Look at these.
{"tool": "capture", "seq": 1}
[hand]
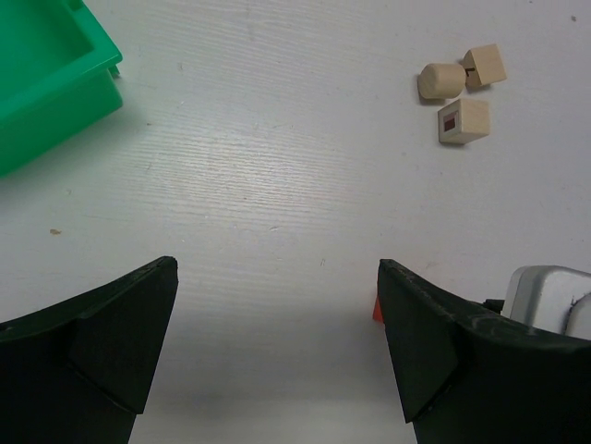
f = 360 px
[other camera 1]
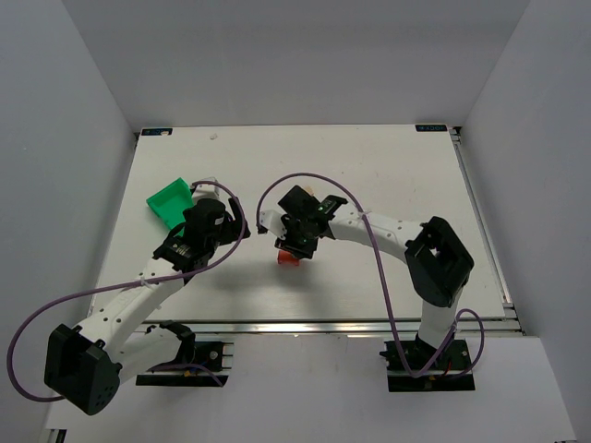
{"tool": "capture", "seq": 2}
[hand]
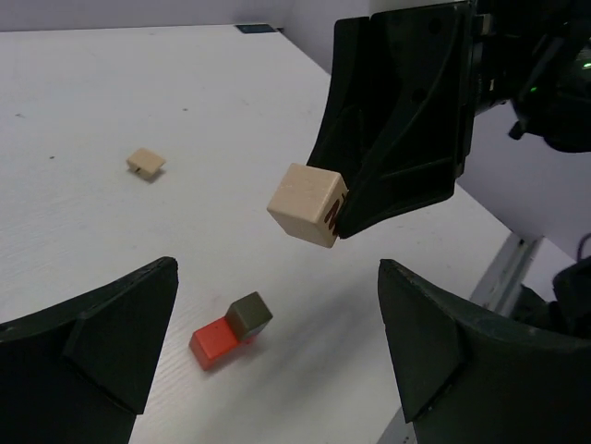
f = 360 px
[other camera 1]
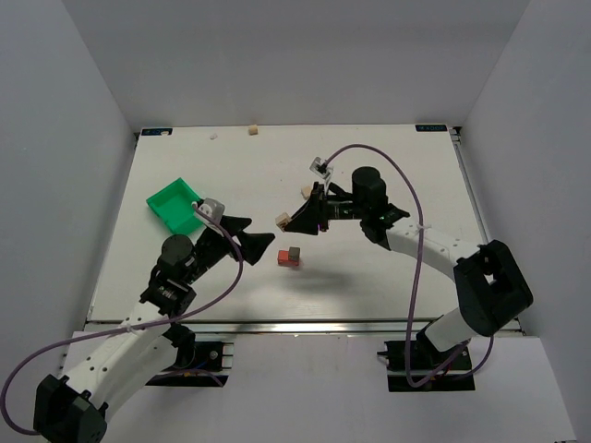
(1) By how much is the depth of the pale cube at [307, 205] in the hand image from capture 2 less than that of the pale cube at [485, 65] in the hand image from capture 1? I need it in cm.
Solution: 15.0 centimetres
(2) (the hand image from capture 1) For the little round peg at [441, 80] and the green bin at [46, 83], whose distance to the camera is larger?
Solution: the little round peg
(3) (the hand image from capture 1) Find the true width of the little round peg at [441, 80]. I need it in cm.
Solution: about 3.9 centimetres
